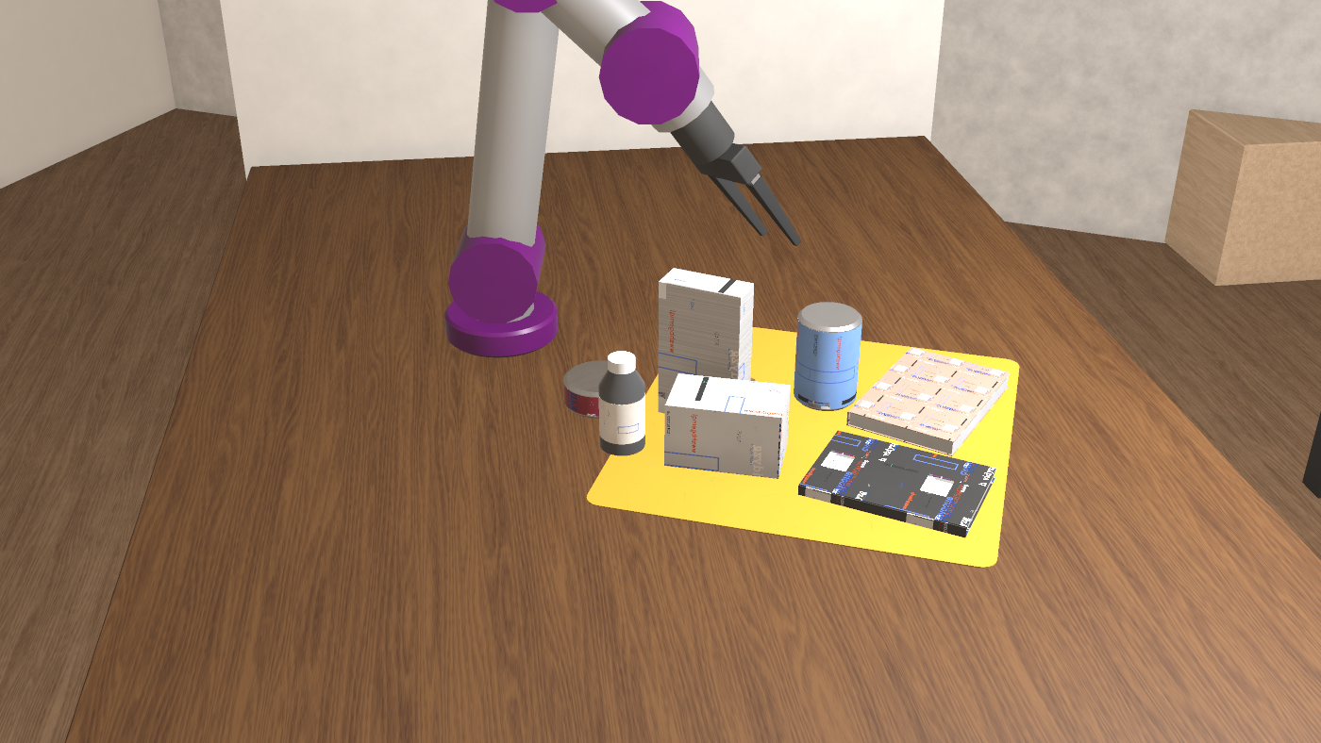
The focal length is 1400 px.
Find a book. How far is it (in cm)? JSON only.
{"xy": [899, 483], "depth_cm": 148.1}
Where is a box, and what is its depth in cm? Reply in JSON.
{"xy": [727, 425], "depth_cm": 149.2}
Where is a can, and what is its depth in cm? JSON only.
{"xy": [827, 355], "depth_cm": 160.0}
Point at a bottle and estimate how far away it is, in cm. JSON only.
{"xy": [622, 406], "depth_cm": 152.1}
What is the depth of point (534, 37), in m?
1.593
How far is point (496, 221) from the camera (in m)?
1.697
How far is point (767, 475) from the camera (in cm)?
151.1
